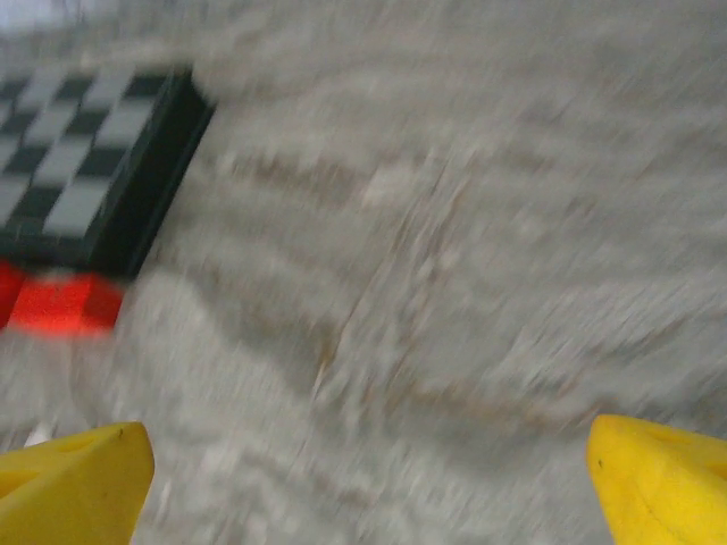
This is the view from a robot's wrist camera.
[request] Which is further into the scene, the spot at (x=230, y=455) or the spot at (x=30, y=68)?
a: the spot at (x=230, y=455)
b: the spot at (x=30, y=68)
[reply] b
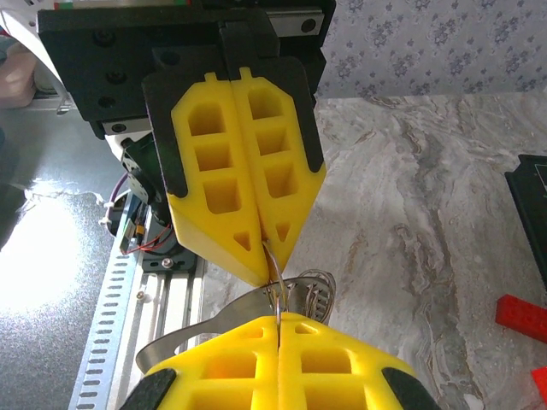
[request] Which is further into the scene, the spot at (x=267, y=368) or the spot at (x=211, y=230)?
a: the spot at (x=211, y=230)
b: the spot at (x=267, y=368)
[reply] a
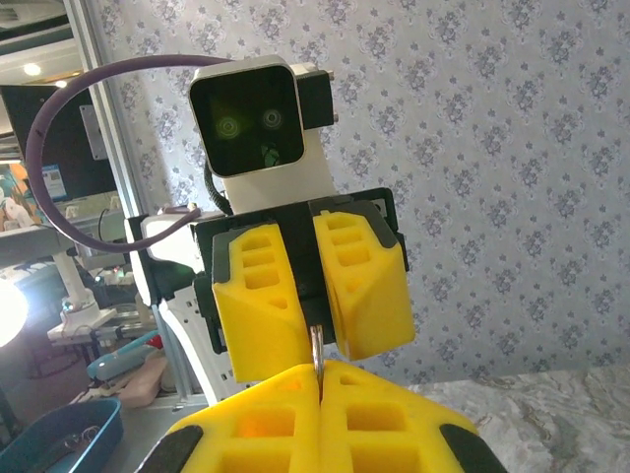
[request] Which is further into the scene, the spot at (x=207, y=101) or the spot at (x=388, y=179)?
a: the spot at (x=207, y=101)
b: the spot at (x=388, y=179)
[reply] b
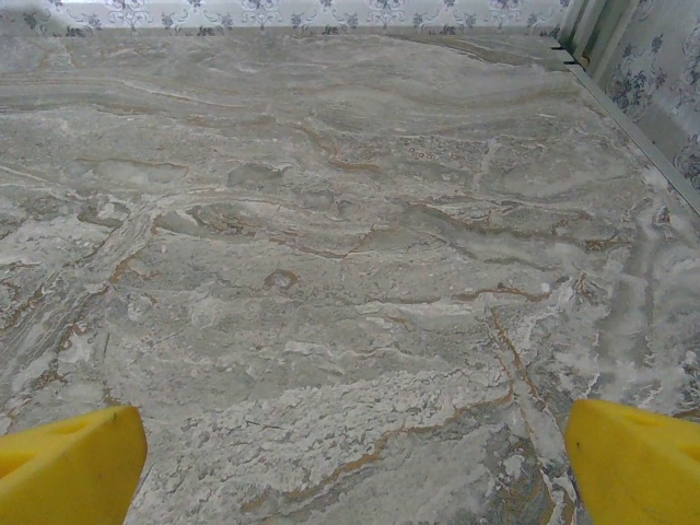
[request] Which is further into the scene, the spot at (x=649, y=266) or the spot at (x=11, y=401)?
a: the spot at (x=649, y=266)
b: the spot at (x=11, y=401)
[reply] a
